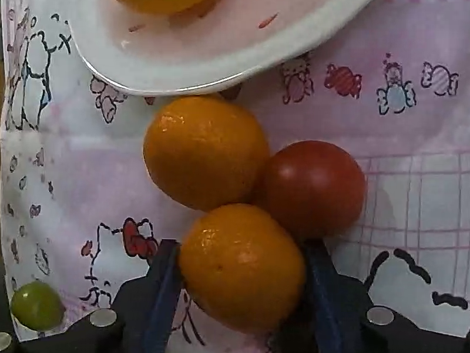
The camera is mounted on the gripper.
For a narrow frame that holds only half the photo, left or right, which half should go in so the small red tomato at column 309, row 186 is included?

Right.

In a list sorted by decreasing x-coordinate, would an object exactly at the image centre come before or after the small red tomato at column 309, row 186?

After.

